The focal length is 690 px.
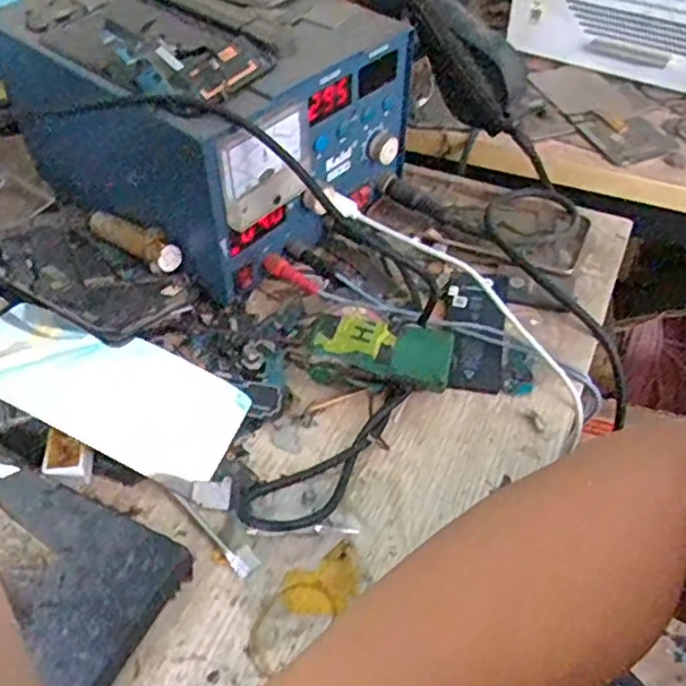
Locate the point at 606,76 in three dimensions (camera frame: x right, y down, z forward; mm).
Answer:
(254, -258, 670)

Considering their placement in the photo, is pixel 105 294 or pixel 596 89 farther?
pixel 596 89

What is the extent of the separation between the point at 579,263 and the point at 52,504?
36.9 centimetres

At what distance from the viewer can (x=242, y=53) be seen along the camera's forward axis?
39.0cm

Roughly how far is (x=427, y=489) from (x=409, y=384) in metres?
0.06

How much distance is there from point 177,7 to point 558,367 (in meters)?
0.33

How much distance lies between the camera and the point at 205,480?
37.7 cm

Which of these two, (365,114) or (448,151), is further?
(448,151)

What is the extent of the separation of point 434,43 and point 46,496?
0.37m

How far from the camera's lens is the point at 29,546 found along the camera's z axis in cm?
34.0

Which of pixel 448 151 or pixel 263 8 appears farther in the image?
pixel 448 151

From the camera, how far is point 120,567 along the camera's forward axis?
0.33 metres

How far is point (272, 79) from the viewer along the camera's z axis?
1.300 feet

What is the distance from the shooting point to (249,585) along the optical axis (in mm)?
346

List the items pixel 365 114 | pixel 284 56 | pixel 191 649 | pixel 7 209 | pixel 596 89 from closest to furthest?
1. pixel 191 649
2. pixel 284 56
3. pixel 365 114
4. pixel 7 209
5. pixel 596 89

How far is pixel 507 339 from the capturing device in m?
0.43

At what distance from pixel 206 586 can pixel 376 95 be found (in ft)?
1.05

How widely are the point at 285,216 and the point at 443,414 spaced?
0.16 m

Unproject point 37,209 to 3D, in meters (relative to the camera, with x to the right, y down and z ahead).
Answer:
(-0.228, -0.099, 0.517)

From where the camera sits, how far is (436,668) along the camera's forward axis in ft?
0.86

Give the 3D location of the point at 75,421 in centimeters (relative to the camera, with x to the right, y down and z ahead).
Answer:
(-14.4, 4.2, 37.3)

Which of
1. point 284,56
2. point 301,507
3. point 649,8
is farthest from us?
point 649,8

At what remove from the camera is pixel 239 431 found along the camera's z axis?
399 millimetres
